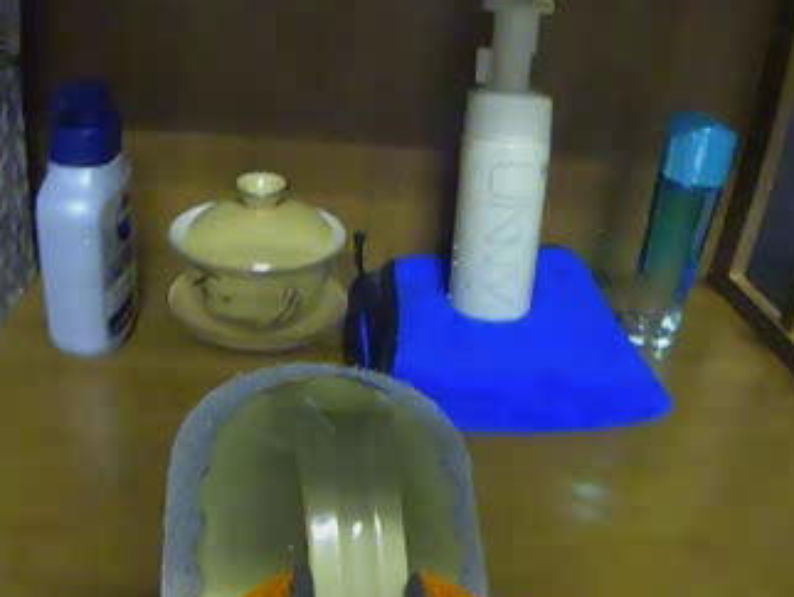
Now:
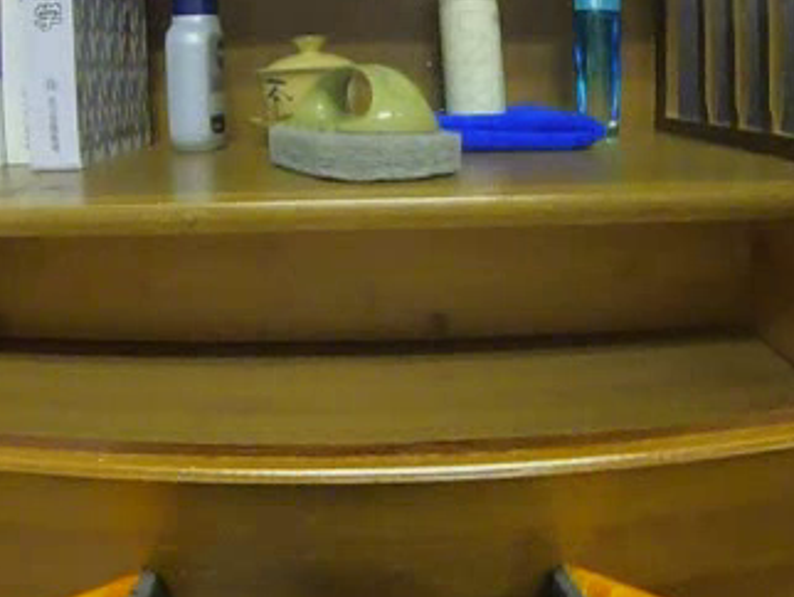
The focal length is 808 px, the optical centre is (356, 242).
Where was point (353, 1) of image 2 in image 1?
[338, 74]
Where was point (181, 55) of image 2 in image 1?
[60, 230]
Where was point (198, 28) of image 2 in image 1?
[86, 191]
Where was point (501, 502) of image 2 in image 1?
out of view
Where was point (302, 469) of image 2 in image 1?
out of view
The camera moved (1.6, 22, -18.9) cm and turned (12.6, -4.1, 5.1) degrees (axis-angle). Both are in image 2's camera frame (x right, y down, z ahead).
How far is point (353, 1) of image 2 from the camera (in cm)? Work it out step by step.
In image 1: (338, 74)
Lens distortion: too large to triangulate
Depth ≈ 63.5 cm
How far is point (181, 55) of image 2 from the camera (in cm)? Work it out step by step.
In image 1: (60, 230)
Lens distortion: too large to triangulate
Depth ≈ 51.5 cm
